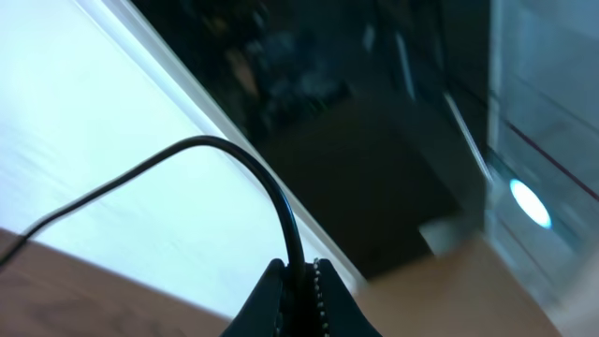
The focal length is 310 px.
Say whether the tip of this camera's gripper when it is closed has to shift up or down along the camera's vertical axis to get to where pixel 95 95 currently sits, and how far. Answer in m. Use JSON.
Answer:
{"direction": "up", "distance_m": 0.123}

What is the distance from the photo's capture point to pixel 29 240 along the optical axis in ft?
1.583

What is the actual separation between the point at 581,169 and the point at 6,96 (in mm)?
2353

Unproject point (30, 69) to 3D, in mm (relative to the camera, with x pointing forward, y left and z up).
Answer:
(325, 293, 107)

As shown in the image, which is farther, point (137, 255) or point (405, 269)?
point (405, 269)

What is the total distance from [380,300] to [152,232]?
676 millimetres

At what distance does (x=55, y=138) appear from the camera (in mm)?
382

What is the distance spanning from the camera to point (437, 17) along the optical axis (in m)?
1.612

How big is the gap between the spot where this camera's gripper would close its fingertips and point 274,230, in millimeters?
572

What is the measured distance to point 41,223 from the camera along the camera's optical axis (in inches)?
18.21

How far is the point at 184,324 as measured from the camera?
715 millimetres

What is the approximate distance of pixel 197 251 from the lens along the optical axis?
24.57 inches

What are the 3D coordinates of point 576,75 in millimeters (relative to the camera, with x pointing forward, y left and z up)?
(1501, -1368, 467)

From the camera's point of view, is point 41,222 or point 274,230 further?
point 274,230

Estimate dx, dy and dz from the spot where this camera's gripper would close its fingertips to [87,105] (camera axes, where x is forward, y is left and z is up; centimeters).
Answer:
(27.1, 25.9, 11.1)

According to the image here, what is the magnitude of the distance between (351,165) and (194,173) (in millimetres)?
1167

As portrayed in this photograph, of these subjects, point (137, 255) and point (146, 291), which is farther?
point (146, 291)

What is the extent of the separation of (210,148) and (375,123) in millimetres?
1378

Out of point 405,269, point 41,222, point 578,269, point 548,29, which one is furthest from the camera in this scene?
point 578,269

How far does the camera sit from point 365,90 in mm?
1779

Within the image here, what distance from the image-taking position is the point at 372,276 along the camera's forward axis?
0.957 metres

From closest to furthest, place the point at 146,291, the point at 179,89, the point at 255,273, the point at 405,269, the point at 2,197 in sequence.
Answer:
the point at 179,89 → the point at 2,197 → the point at 146,291 → the point at 255,273 → the point at 405,269

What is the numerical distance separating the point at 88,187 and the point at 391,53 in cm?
163.2

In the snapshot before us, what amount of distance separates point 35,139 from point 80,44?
147 millimetres

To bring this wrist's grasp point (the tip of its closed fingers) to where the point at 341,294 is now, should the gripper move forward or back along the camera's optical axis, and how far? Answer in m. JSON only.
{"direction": "back", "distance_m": 0.025}

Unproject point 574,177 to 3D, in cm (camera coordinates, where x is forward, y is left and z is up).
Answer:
(176.8, -160.2, -4.9)

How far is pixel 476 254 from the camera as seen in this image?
856 mm
